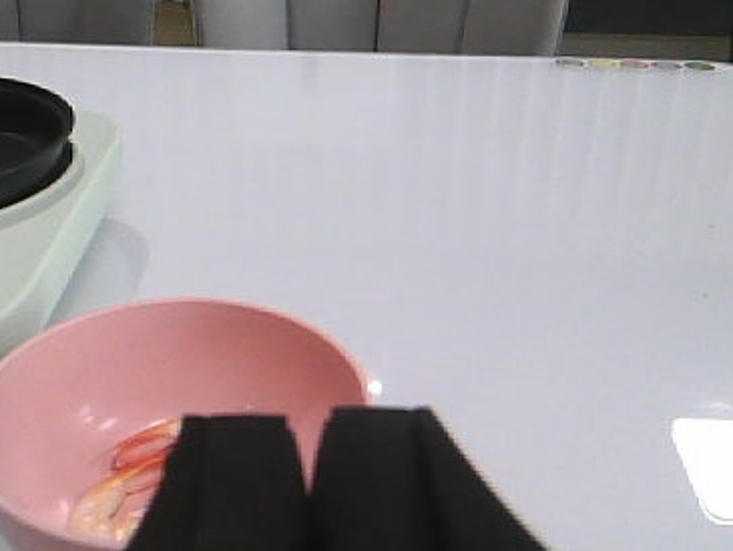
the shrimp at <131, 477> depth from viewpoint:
362 mm
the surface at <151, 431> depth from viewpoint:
378 mm
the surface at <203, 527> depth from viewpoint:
89 mm
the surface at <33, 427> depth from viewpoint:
344 mm
